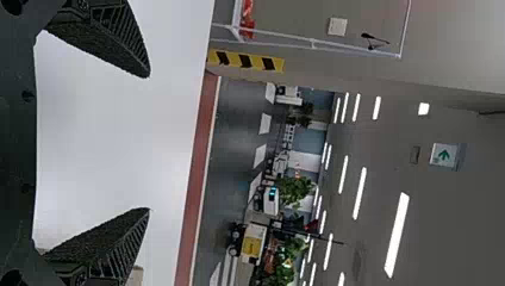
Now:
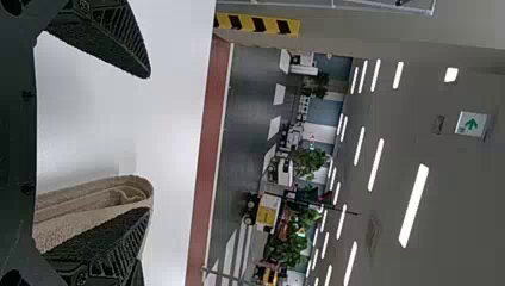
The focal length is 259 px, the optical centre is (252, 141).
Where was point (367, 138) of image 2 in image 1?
[350, 167]
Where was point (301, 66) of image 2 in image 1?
[286, 96]
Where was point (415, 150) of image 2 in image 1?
[395, 180]
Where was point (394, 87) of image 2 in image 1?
[374, 118]
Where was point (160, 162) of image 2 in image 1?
[153, 197]
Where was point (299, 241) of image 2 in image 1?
[286, 273]
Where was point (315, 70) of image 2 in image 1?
[299, 101]
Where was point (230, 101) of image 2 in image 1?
[217, 130]
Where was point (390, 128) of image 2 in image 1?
[371, 157]
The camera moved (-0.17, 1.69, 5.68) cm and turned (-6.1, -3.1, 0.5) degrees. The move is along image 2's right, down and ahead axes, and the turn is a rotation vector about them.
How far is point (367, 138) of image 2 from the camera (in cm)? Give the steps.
In image 1: (350, 167)
Lens distortion: small
With the camera's turn undone = (350, 167) rotated by (6.1, 3.1, -0.5) degrees = (366, 139)
Shift in x = 366 - 367 = -1 px, too small to triangulate
Estimated depth: about 745.9 cm
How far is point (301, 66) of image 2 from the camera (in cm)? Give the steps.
In image 1: (286, 96)
Lens distortion: small
With the camera's turn undone = (286, 96) rotated by (6.1, 3.1, -0.5) degrees = (301, 66)
Shift in x = 301 - 301 = 0 px, too small to triangulate
Estimated depth: about 861.0 cm
